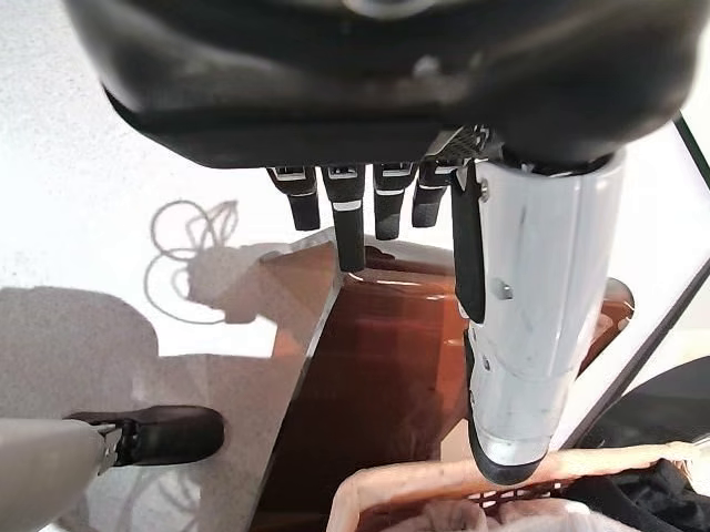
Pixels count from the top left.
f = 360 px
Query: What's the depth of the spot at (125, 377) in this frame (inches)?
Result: 16.6
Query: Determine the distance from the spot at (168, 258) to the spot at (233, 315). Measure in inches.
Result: 4.3
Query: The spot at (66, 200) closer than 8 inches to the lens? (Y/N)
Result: N
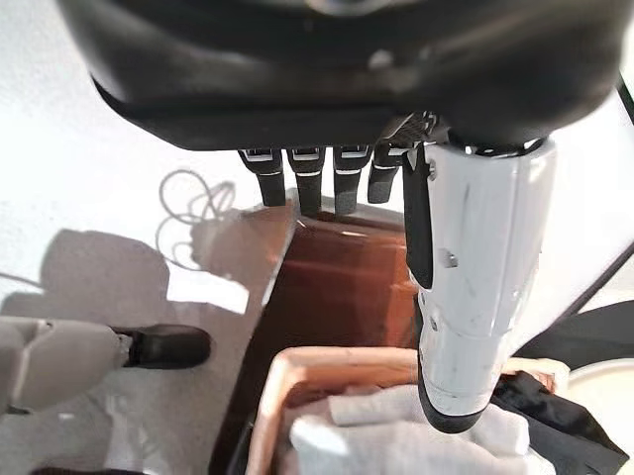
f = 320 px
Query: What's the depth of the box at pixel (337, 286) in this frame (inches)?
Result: 23.1
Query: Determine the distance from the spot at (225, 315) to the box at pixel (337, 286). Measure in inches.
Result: 7.8
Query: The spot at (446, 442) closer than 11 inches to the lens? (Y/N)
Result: Y
